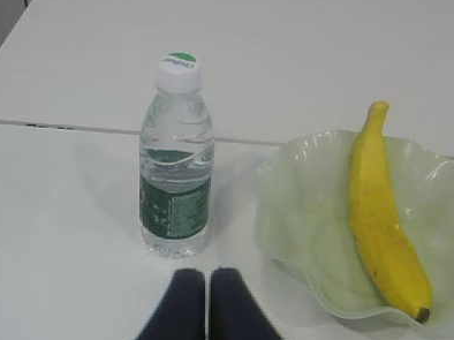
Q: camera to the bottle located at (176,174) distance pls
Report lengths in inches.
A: 16.4in
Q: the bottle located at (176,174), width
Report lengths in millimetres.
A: 55mm
